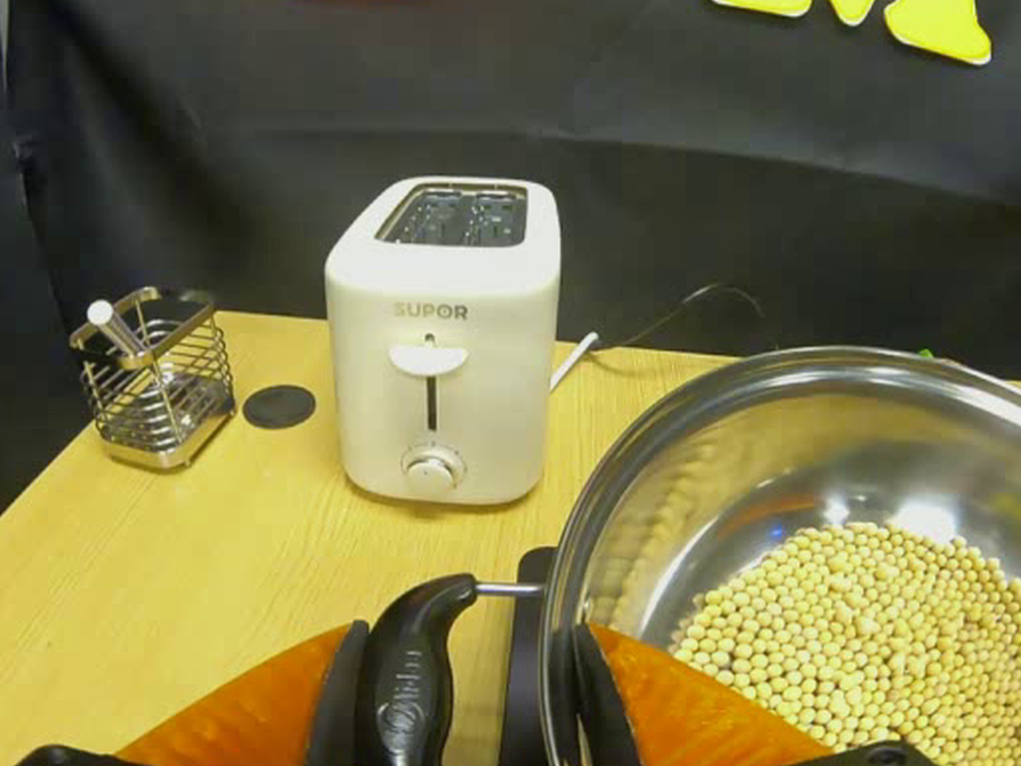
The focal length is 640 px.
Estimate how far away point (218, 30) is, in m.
0.469
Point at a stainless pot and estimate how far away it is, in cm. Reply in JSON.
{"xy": [808, 435], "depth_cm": 21.6}
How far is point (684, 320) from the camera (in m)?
0.602
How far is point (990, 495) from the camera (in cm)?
20.4
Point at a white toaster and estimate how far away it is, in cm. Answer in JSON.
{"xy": [445, 256], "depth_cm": 30.6}
